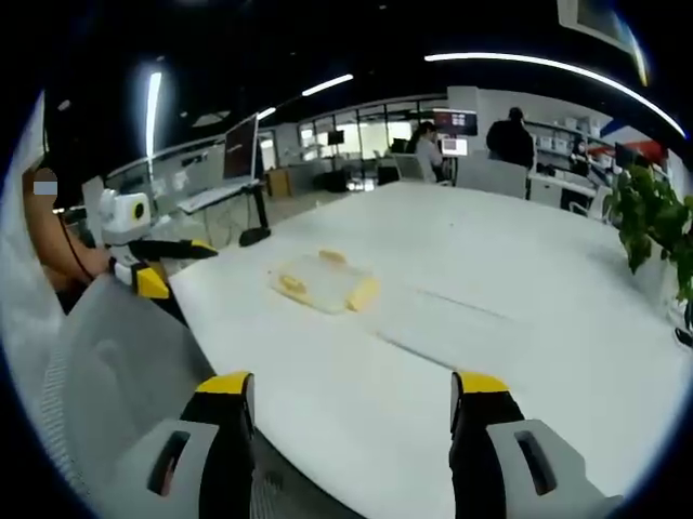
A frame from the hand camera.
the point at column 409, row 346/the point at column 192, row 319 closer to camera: The point at column 409, row 346.
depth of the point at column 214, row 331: 0.3 m.
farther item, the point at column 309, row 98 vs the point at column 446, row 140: The point at column 309, row 98.
